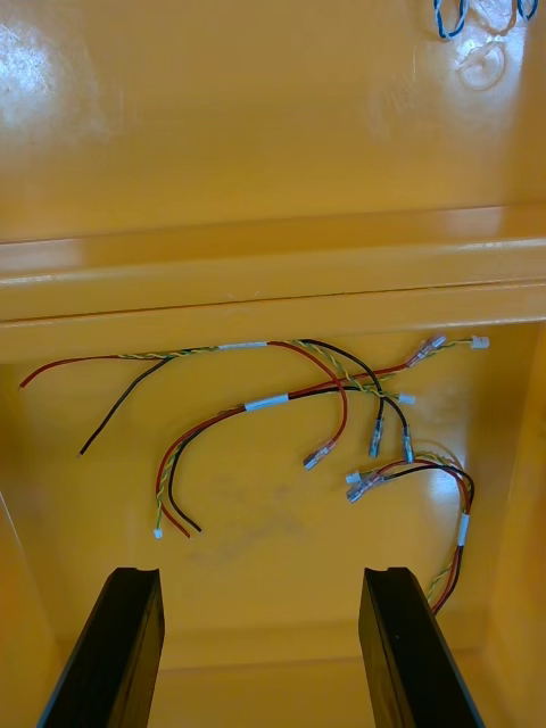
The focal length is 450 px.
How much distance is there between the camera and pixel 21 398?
0.768 feet

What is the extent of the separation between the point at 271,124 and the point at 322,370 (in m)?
0.117

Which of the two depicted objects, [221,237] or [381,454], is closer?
[221,237]

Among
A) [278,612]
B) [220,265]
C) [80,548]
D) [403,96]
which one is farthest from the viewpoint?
[278,612]

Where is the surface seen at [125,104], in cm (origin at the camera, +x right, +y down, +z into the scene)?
(-5.7, -10.8, 18.4)

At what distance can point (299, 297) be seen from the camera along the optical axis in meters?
0.153

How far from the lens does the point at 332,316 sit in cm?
15.6

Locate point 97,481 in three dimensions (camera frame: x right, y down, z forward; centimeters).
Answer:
(-9.5, 6.8, 25.6)

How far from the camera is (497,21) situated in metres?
0.177

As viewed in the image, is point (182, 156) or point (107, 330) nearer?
point (107, 330)

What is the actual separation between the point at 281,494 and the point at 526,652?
183 millimetres

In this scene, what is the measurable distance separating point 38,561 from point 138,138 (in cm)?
25.3

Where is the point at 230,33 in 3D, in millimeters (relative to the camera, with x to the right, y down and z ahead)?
(-13, -131, 176)

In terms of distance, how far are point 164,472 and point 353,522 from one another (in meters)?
0.118

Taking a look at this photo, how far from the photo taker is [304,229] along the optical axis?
0.192 m

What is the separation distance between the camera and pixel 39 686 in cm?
28.6

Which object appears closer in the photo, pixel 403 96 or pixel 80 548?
pixel 403 96

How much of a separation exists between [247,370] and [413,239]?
10.7 centimetres

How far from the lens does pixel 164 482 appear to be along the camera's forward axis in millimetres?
255

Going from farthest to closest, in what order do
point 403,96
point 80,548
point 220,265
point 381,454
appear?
point 80,548 > point 381,454 > point 403,96 > point 220,265

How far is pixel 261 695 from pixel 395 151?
0.348 meters

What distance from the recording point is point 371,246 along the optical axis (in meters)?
0.150

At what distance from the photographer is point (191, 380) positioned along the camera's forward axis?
233mm
